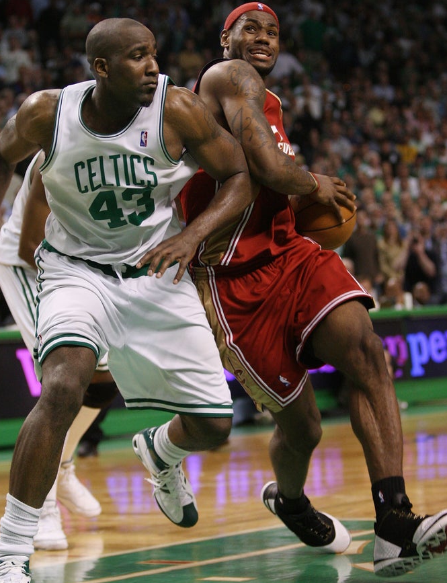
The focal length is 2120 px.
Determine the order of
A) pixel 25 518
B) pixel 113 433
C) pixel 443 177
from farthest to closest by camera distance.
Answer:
pixel 443 177, pixel 113 433, pixel 25 518

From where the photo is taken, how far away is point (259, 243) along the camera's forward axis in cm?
866

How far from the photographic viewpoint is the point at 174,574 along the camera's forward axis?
27.1 feet

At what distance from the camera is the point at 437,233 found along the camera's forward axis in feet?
94.8

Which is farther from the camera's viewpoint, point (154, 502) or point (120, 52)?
point (154, 502)

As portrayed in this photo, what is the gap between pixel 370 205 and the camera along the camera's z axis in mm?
28323

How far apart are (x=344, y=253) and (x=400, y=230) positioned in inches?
150

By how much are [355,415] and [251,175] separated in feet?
3.57

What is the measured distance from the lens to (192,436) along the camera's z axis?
846cm

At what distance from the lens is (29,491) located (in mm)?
6800

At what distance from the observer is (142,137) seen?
770 centimetres

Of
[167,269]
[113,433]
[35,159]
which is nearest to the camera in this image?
[167,269]

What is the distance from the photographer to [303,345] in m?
8.32

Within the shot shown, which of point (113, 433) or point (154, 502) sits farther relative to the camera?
point (113, 433)

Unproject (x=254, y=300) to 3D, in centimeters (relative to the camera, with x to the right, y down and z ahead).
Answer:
(12, 4, 850)

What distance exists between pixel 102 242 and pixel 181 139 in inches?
19.0

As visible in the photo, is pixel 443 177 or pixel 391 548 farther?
pixel 443 177

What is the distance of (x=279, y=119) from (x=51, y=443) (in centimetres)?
278

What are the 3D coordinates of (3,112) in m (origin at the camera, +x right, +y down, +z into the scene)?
(-2.51, -2.04, 24.23)

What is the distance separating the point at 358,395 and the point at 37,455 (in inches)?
65.1

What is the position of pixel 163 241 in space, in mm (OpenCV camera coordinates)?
(-227, -189, 7980)

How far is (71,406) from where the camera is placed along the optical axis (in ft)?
22.9

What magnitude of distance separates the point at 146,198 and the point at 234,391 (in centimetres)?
1282
